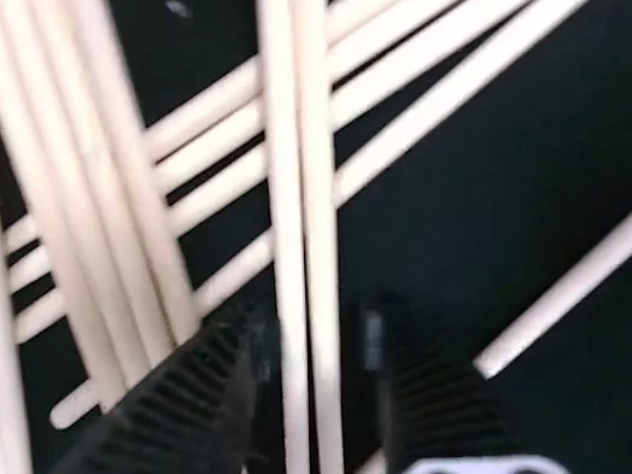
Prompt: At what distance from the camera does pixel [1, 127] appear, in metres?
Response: 0.105 m.

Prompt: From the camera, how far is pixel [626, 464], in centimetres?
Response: 14.2 cm.

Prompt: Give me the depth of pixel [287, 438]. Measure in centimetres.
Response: 13.5 cm.

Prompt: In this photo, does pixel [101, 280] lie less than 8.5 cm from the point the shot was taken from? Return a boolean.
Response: False

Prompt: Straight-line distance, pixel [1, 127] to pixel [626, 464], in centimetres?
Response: 16.6 cm.

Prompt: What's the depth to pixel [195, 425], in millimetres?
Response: 93 mm.

